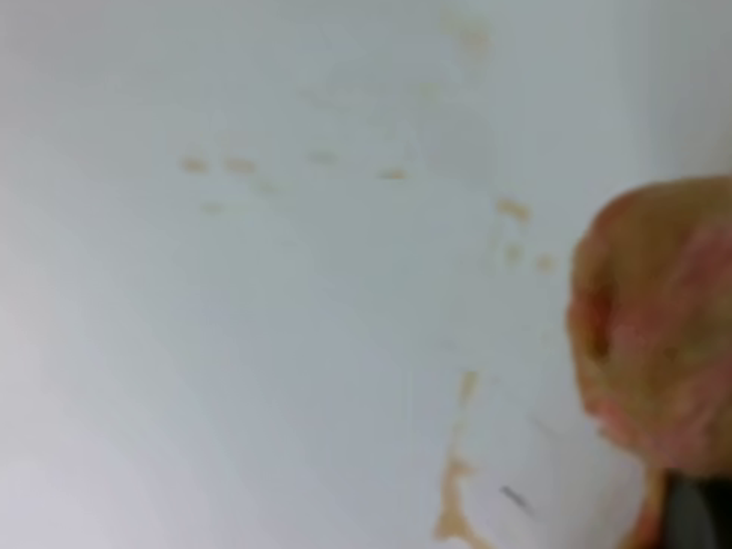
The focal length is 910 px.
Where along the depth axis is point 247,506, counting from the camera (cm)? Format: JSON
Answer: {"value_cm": 16.0}
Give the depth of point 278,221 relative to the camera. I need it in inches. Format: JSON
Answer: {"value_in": 6.0}
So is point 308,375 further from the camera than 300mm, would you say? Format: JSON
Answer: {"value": false}
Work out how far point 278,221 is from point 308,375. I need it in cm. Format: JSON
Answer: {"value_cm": 2.6}
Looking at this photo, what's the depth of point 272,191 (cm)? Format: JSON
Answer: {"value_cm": 15.1}
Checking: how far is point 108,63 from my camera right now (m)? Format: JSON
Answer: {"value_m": 0.153}
